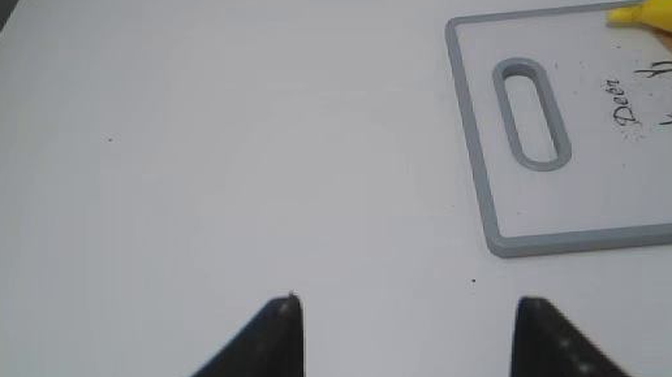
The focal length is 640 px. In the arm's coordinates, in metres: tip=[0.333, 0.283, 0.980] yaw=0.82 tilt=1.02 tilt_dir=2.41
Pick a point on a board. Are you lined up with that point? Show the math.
Board: at (601, 235)
Going straight down, the gripper lands: below the picture
Offset right in the picture ≈ 0.116 m
Offset up in the picture ≈ 0.166 m
Picture right, in the arm's axes = (cos(yaw), sin(yaw)) = (cos(0.82), sin(0.82)) = (0.682, 0.731)
Picture up, in the arm's axes = (-sin(yaw), cos(yaw)) = (-0.731, 0.682)
Move = offset right * picture right + offset up * picture up = 0.116 * (0.682, 0.731) + 0.166 * (-0.731, 0.682) = (-0.042, 0.198) m
New position = tip + move = (0.333, 0.283) + (-0.042, 0.198) = (0.291, 0.481) m
Distance to move = sqrt((-0.042)^2 + 0.198^2) = 0.202 m
Lined up (within 0.02 m)? 0.202 >= 0.02, so no
